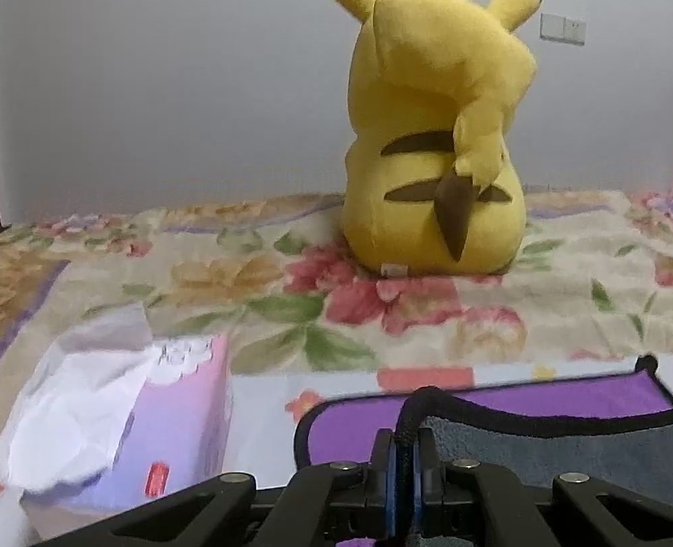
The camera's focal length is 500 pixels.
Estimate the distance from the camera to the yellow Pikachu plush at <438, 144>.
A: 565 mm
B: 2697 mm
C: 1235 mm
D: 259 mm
A
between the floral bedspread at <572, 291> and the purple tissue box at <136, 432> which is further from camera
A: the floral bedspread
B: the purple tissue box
A
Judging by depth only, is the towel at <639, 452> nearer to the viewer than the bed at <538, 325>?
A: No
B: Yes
B
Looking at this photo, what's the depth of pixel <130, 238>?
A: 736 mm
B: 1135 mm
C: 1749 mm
A
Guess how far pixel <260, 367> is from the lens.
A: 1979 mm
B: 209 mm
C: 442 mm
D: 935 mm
C
